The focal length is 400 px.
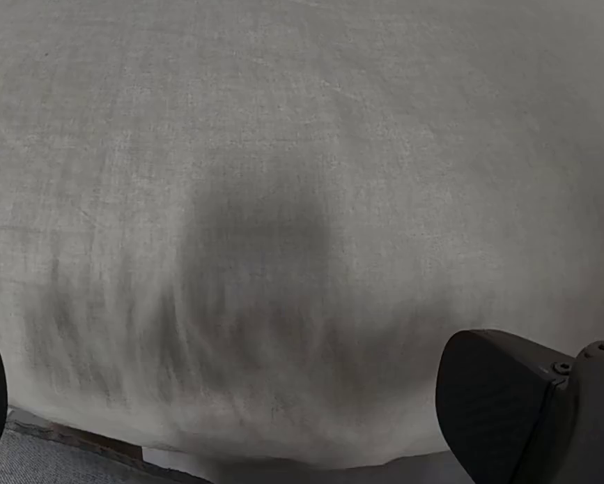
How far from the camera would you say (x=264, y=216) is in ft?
0.441

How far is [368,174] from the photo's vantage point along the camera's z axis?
144 millimetres

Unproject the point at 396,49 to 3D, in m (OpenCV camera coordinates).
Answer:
(0.050, -0.091, 0.176)

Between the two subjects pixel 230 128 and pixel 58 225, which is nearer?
pixel 58 225

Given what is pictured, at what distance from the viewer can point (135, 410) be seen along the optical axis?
0.133 metres

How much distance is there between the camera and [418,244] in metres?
0.137

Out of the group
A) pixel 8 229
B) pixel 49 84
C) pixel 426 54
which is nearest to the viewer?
pixel 8 229

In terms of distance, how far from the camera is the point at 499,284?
136mm

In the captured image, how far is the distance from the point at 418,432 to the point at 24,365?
0.157 m

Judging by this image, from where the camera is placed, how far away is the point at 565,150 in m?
0.163

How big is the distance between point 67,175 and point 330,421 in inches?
5.33

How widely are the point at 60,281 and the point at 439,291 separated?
13.0 cm

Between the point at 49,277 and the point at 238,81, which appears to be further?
the point at 238,81

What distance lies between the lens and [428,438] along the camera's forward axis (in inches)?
6.32

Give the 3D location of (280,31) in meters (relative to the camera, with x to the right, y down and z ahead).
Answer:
(-0.008, -0.101, 0.173)

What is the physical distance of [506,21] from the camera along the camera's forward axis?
7.96 inches

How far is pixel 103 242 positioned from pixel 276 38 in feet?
0.404

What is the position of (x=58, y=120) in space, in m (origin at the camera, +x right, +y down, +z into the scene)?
(-0.102, -0.047, 0.138)

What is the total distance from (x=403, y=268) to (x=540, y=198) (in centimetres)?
7.1

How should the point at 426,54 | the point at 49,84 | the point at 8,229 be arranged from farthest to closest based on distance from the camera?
the point at 426,54, the point at 49,84, the point at 8,229

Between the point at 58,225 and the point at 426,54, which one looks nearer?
the point at 58,225

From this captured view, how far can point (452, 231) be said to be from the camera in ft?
0.458

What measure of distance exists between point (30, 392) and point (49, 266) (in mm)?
58
